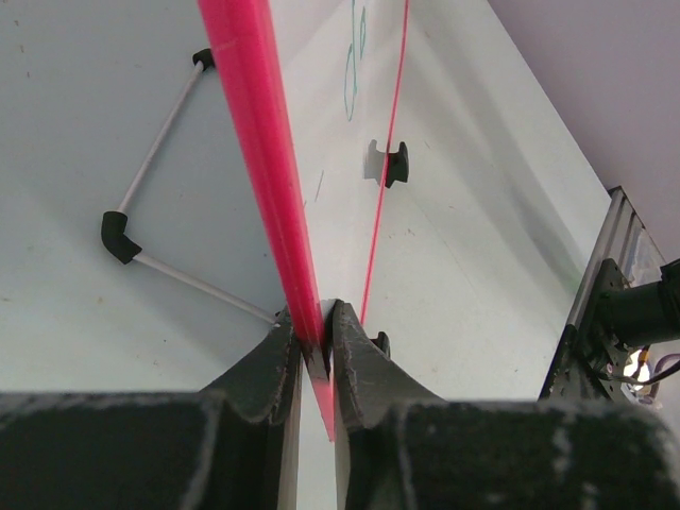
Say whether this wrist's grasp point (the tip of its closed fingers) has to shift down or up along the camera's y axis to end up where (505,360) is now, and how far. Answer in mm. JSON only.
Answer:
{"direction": "down", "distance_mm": 69}

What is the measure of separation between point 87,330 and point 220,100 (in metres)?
0.162

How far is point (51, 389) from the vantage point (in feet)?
0.585

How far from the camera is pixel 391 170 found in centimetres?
36.2

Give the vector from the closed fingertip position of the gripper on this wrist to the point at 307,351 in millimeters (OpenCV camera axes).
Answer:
(-1, 5, -33)

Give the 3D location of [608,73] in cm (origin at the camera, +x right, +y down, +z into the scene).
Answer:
(38.3, -25.9, 66.2)

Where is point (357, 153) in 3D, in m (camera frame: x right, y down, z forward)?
(0.013, -0.076, 0.344)

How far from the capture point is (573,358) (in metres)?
0.449

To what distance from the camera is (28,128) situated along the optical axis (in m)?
0.206

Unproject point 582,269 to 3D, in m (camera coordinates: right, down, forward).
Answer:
(0.287, 0.017, 0.550)

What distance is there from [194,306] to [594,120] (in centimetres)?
69.9

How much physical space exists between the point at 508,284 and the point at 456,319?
98 mm

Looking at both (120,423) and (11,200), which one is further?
(11,200)

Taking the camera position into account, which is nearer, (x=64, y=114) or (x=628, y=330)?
(x=64, y=114)

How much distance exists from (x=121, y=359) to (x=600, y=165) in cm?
76.0

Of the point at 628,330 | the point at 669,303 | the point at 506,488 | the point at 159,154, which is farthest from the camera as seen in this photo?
the point at 628,330

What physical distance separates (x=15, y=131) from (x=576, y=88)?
2.384ft

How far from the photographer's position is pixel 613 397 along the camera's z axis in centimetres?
46.0

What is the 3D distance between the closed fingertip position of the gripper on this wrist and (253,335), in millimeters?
106

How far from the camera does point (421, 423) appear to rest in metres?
0.033

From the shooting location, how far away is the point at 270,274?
26.4 cm

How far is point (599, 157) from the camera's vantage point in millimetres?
726

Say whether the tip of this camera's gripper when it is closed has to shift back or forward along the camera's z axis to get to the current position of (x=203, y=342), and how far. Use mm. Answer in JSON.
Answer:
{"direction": "forward", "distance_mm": 76}

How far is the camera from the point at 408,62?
1.458 feet

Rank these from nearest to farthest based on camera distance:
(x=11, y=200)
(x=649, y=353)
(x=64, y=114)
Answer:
(x=11, y=200) → (x=64, y=114) → (x=649, y=353)

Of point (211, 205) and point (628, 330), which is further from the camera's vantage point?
point (628, 330)

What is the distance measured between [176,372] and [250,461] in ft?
0.595
